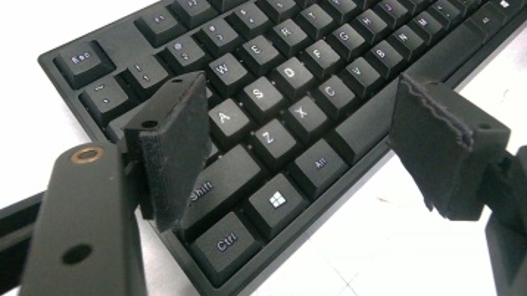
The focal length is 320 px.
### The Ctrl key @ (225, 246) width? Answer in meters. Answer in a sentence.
Edge to edge, the Ctrl key @ (225, 246) spans 0.020 meters.

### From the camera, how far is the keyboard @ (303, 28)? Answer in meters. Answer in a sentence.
Relative to the camera, the keyboard @ (303, 28) sits at a depth of 0.163 meters.

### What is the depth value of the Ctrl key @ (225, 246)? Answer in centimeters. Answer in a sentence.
Looking through the camera, the Ctrl key @ (225, 246) is about 11.3 centimeters away.

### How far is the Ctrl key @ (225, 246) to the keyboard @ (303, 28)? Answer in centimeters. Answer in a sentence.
The Euclidean distance from the Ctrl key @ (225, 246) to the keyboard @ (303, 28) measures 11.0 centimeters.

